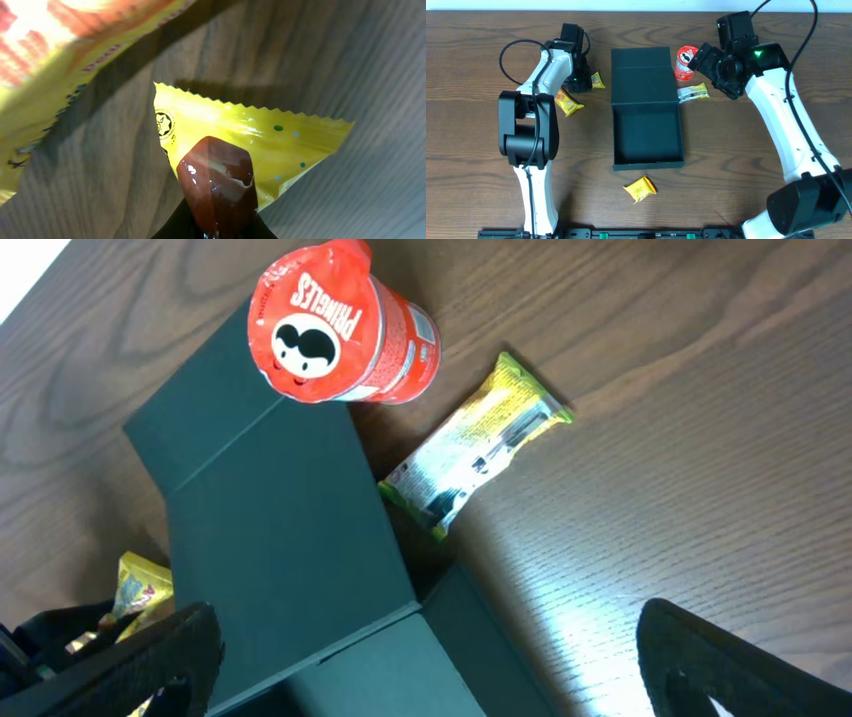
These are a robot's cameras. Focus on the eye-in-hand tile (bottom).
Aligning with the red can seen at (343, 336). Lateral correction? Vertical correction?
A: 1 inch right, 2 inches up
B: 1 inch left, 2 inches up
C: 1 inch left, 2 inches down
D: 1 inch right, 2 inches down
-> B
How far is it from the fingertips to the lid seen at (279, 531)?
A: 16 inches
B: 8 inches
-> B
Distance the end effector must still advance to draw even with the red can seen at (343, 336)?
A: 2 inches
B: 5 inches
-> B
